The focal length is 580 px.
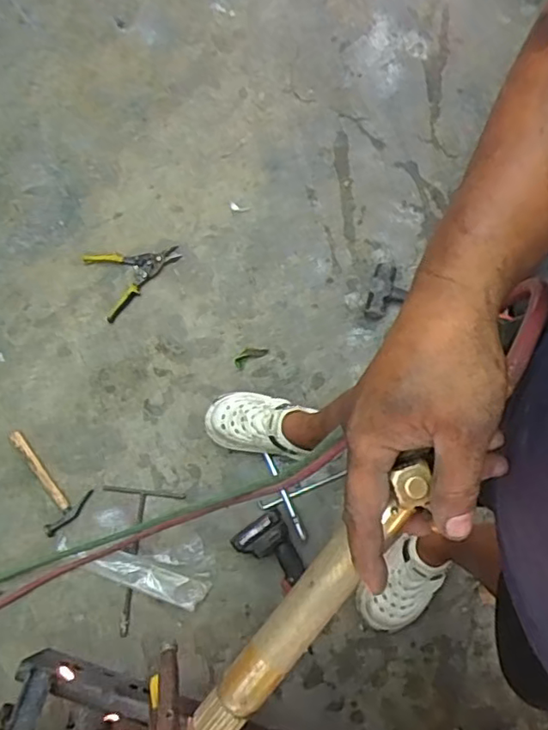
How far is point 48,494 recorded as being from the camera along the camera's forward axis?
124.7 cm

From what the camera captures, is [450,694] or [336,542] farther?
[450,694]

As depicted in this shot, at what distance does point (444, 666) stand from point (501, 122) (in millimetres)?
1147

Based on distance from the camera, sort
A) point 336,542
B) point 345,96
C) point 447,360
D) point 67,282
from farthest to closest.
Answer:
point 345,96 > point 67,282 > point 336,542 > point 447,360

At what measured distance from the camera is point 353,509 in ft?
1.056

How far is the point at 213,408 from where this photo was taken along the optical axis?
1234 millimetres

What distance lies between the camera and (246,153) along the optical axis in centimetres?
144.6

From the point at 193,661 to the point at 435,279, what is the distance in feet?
3.619

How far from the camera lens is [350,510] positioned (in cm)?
32.3

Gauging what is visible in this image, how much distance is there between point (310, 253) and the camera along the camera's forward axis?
1396 mm

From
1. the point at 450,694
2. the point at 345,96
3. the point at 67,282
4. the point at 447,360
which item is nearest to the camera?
the point at 447,360

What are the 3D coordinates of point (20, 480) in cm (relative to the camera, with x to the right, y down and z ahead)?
(-55.2, 25.1, 125.7)

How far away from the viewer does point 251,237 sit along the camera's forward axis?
139.9cm

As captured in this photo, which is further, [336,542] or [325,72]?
[325,72]

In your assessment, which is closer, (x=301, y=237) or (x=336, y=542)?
(x=336, y=542)

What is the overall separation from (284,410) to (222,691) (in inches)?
33.71

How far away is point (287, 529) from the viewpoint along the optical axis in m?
1.201

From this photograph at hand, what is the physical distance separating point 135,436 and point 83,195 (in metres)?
0.608

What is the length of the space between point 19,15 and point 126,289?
799mm

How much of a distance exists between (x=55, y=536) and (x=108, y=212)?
75.7cm

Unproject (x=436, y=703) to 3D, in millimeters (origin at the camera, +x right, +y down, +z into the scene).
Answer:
(326, 679, 1159)

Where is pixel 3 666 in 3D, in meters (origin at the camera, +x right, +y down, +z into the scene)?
(-0.550, 0.613, 1.178)

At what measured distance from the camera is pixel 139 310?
1341mm
